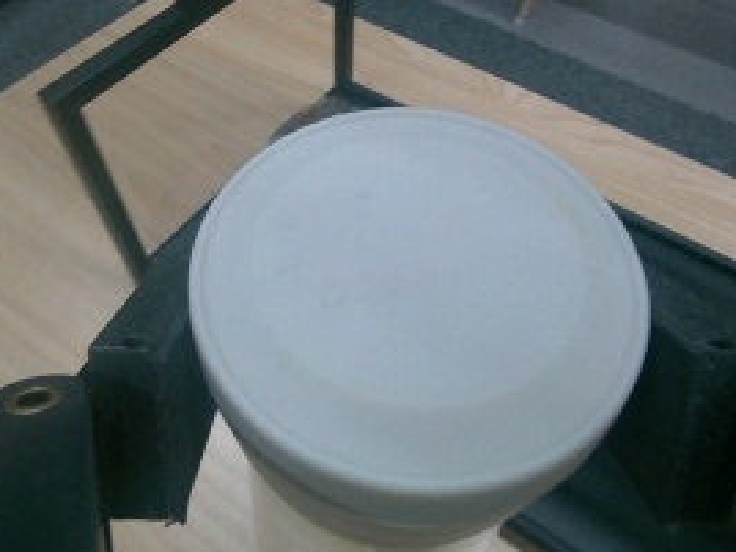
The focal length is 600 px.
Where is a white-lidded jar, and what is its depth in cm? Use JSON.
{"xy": [421, 317], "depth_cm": 7.6}
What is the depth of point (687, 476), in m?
0.07
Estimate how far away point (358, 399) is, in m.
0.07
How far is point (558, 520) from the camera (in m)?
0.28
